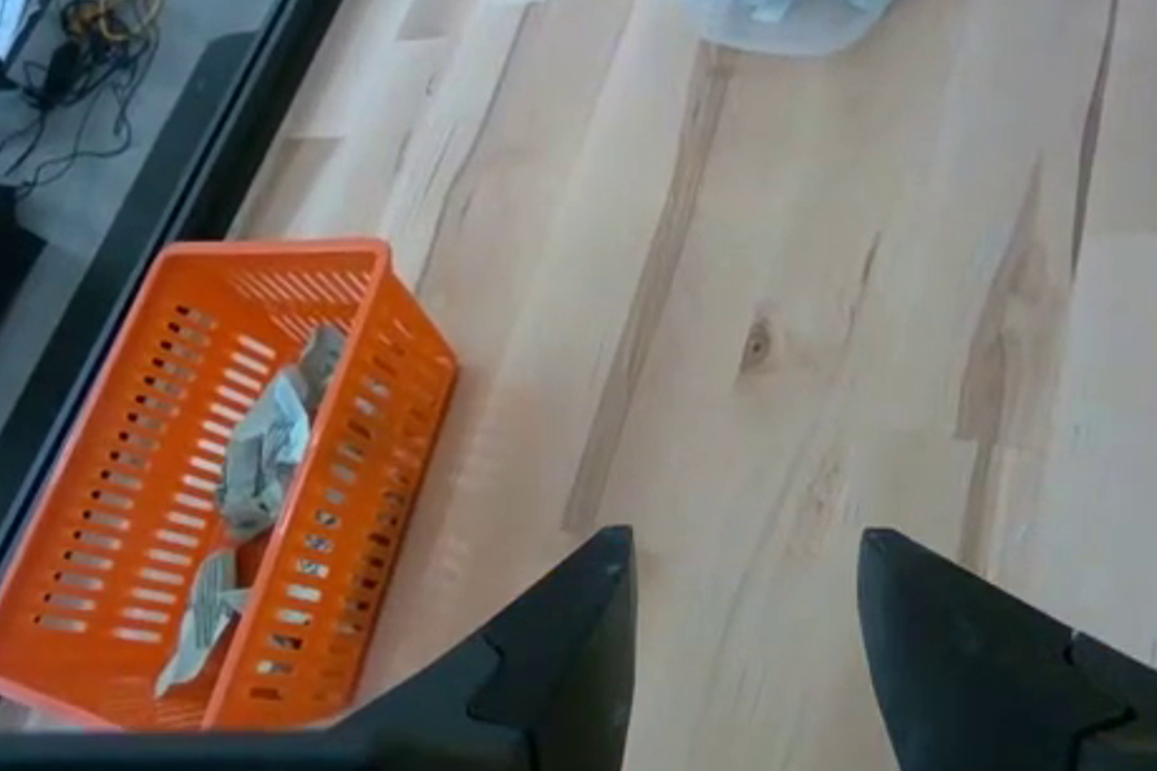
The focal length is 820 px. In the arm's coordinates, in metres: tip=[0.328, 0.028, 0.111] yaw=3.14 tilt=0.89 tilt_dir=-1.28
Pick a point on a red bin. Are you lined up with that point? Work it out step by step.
Red bin: at (215, 515)
Where the gripper would land if it went straight down: (868, 694)
Offset right in the picture: about -0.230 m
Offset up in the picture: about 0.078 m
Picture right, in the arm's axes = (cos(yaw), sin(yaw)) = (cos(3.14), sin(3.14)) = (-1.000, 0.002)
Picture up, in the arm's axes = (-sin(yaw), cos(yaw)) = (-0.002, -1.000)
Move = offset right * picture right + offset up * picture up = -0.230 * (-1.000, 0.002) + 0.078 * (-0.002, -1.000) = (0.230, -0.078) m
Target = tip + move = (0.328, 0.028) + (0.230, -0.078) = (0.558, -0.050) m
Length of the move = sqrt(0.230^2 + (-0.078)^2) = 0.243 m
Lined up (within 0.02 m)? 0.243 >= 0.02, so no
